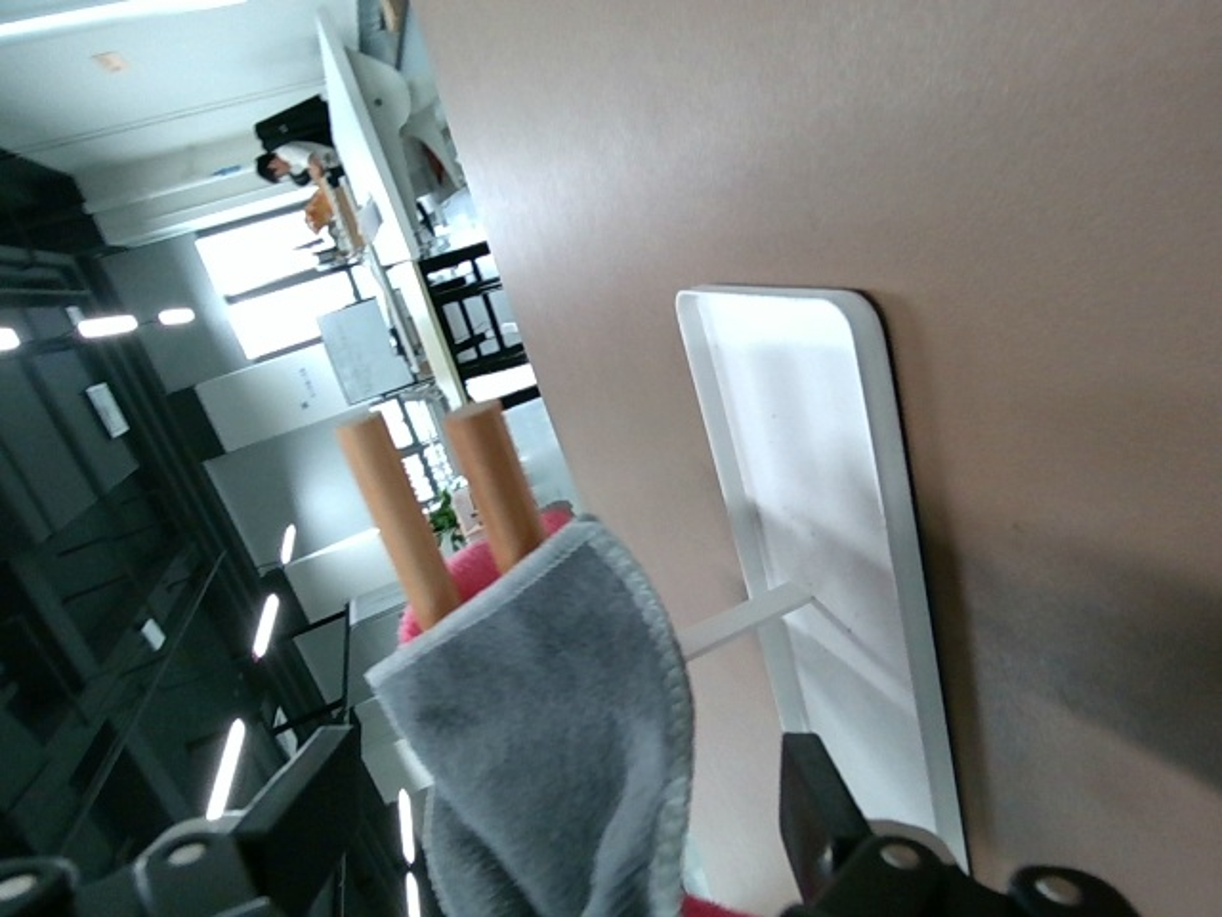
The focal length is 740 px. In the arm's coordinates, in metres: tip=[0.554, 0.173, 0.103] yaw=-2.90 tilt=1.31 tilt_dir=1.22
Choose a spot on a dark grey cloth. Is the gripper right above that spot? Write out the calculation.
Dark grey cloth: at (541, 702)
Going straight down, the gripper lands at: (643, 709)
Gap right in the picture ≈ -0.016 m
Gap up in the picture ≈ -0.017 m
Picture right, in the arm's axes = (cos(yaw), sin(yaw)) = (cos(-2.90), sin(-2.90)) = (-0.971, -0.239)
Picture up, in the arm's axes = (-sin(yaw), cos(yaw)) = (0.239, -0.971)
Move = gap right * picture right + gap up * picture up = -0.016 * (-0.971, -0.239) + (-0.017) * (0.239, -0.971) = (0.011, 0.020) m
New position = tip + move = (0.554, 0.173) + (0.011, 0.020) = (0.565, 0.193) m
Distance to move = sqrt(0.011^2 + 0.020^2) = 0.023 m
Lined up (within 0.02 m)? 0.023 >= 0.02, so no
